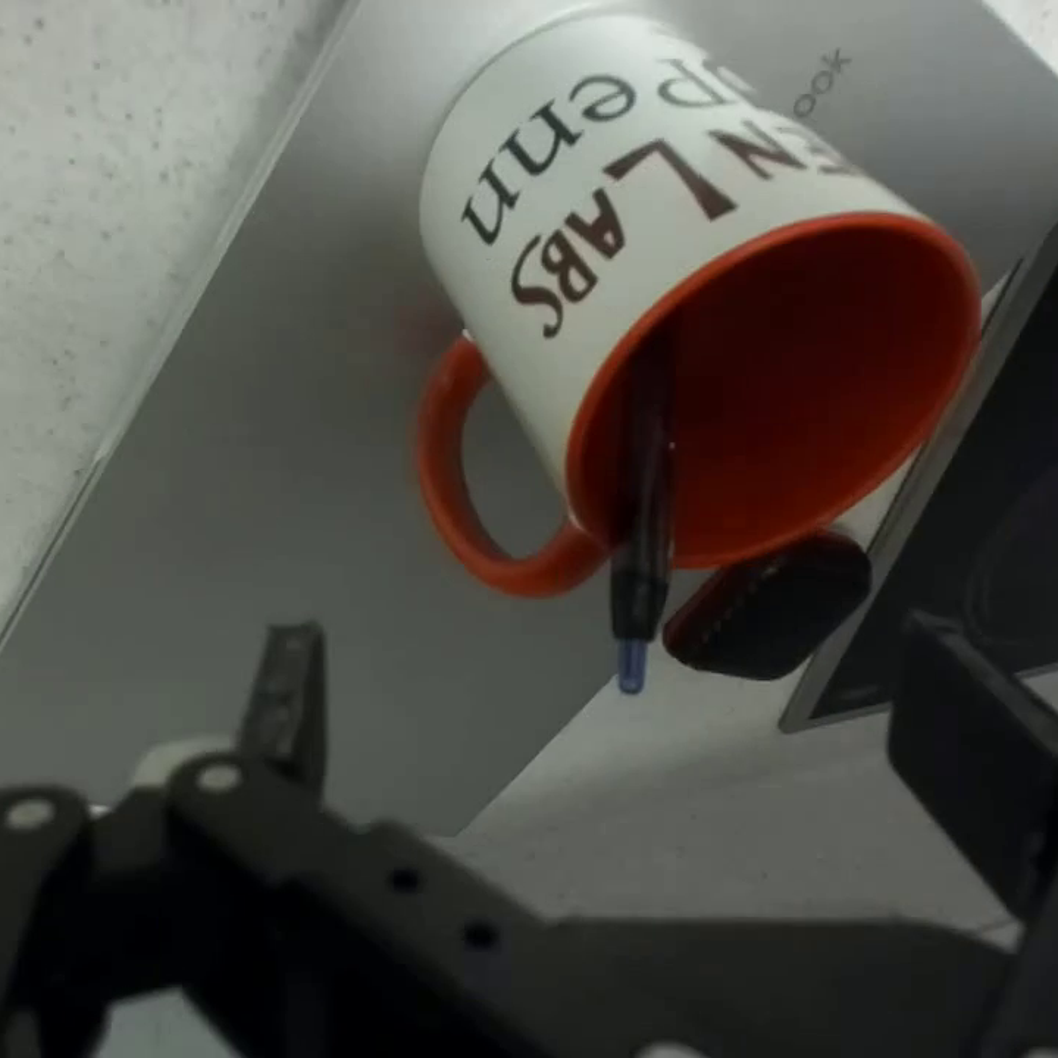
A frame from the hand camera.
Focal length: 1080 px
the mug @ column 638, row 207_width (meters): 0.120
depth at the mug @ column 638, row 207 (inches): 7.6
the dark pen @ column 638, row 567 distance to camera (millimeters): 210
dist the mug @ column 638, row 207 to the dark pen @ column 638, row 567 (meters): 0.067
